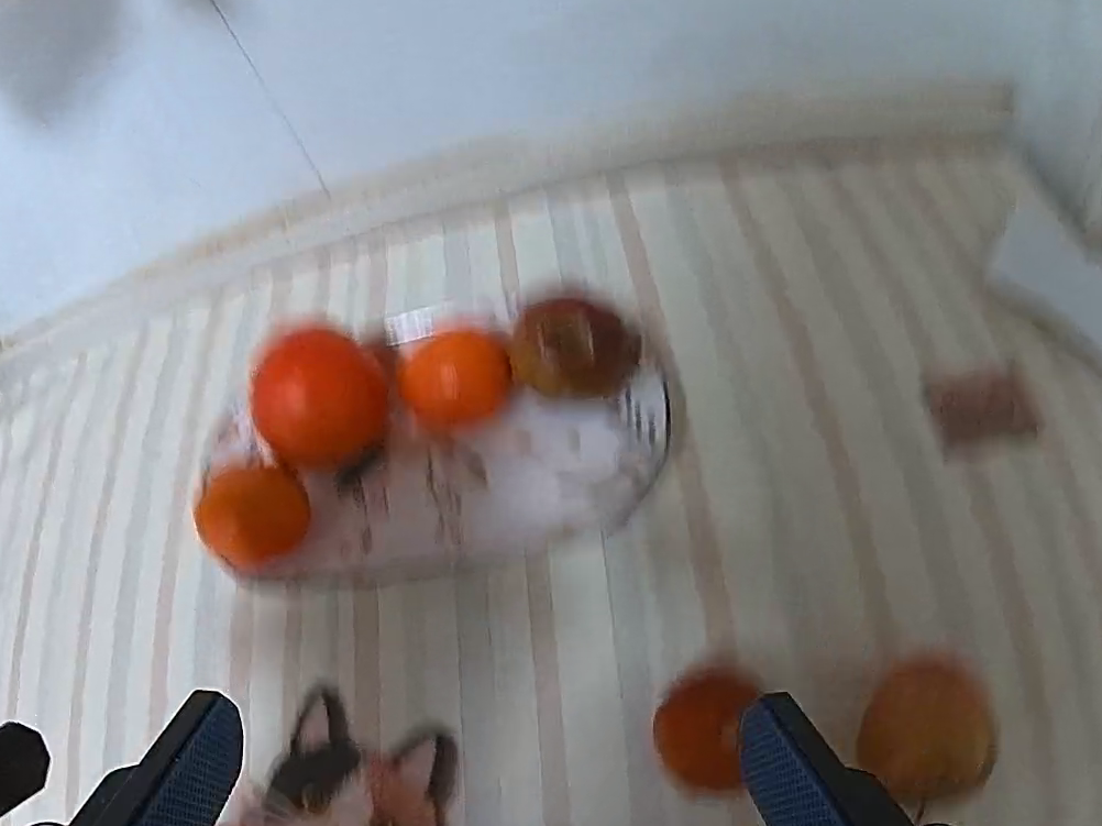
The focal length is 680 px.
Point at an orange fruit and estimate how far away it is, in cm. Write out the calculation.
Pixel: (318, 388)
Endpoints: (318, 325), (318, 469)
Span in the image = 469 - 325 = 144 px
Actual span ~ 7.9 cm
Distance = focal length * actual span / span in the image = 680 * 7.9 / 144 = 37.3 cm
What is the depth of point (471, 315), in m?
0.43
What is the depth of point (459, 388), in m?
0.35
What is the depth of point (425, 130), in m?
0.41
